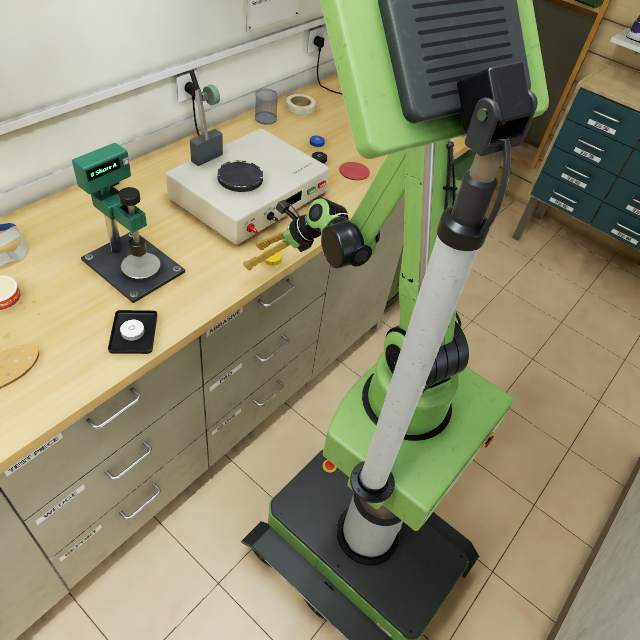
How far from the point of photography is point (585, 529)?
2124mm

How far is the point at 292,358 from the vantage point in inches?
80.14

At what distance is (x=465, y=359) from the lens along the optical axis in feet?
3.666

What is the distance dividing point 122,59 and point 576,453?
86.54 inches

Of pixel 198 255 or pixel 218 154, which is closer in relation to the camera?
pixel 198 255

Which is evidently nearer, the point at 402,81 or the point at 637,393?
the point at 402,81

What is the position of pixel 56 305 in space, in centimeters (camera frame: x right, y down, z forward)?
(-64.7, -3.6, 139.5)

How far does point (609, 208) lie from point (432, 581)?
2030 mm

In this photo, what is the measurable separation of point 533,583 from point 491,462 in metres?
0.461

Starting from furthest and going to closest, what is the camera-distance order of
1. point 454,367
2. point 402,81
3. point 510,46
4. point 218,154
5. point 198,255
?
point 218,154, point 198,255, point 454,367, point 510,46, point 402,81

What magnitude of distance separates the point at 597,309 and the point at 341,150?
1.740 metres

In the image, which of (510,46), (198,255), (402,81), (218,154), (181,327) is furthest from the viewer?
(218,154)

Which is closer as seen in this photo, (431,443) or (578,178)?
(431,443)

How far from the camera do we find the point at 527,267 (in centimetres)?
311.3

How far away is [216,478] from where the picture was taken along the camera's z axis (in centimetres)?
209.5

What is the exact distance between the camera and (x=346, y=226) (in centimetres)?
124.9

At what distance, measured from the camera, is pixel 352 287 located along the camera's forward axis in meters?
2.106

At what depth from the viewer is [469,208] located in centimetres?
63.1

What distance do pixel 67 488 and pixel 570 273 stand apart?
272.2 cm

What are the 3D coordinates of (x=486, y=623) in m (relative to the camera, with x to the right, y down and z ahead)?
(0.546, 0.996, 1.864)

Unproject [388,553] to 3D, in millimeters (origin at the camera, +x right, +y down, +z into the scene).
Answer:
(209, 712, 1733)

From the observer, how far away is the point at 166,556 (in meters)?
1.892

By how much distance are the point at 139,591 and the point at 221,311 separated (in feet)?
3.329
